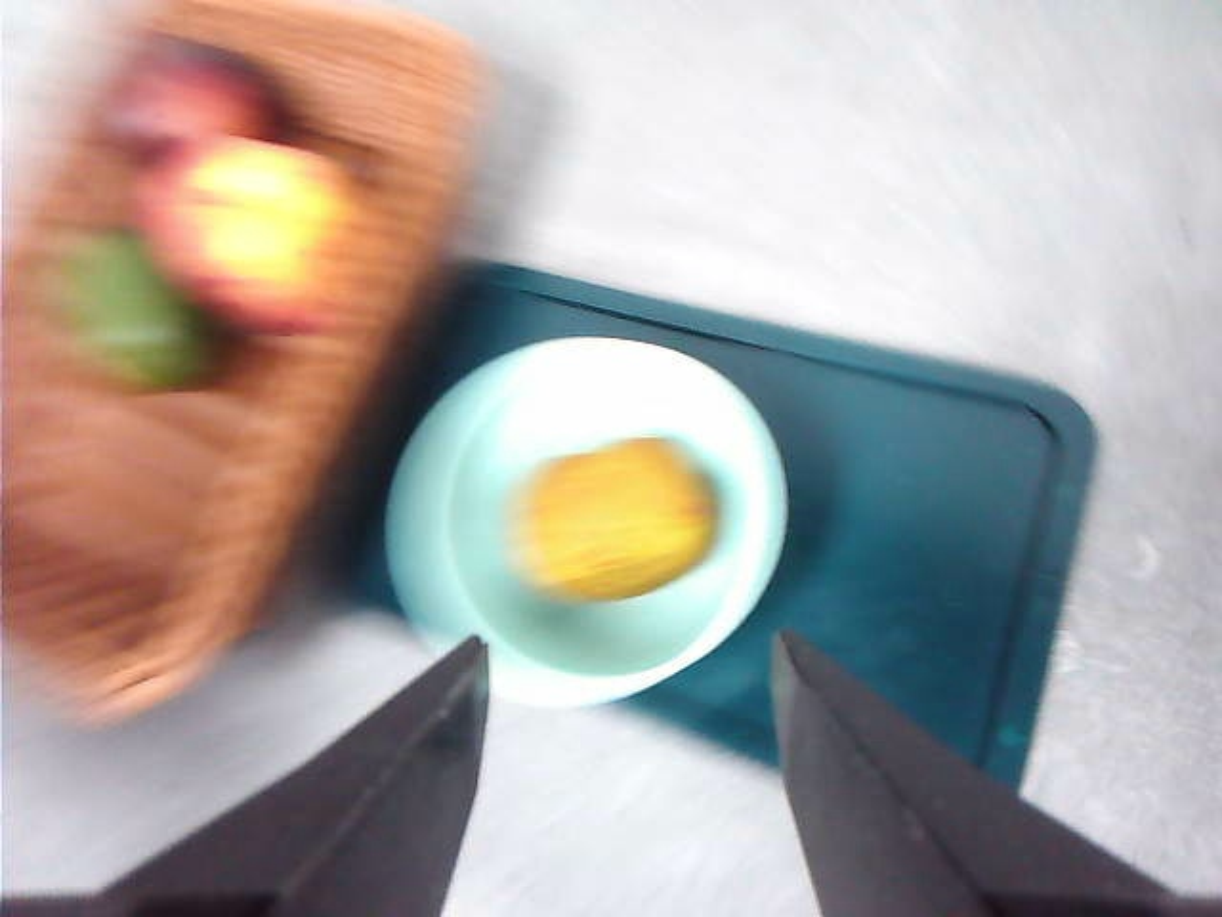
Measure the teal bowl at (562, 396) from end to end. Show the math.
Real span ≈ 12.5 cm
Edge pixels: (464, 637), (722, 379)
Apparent span = √((722 - 464)² + (637 - 379)²) = 365 px
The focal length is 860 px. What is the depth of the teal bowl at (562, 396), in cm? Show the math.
Distance from the camera = focal length × real span / apparent span = 860 × 12.5 / 365 = 29.5 cm
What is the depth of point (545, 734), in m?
0.323
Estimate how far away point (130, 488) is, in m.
0.384
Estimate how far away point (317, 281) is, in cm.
33.4
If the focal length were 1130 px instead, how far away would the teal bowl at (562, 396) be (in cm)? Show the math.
Distance from the camera = focal length × real span / apparent span = 1130 × 12.5 / 365 = 38.7 cm
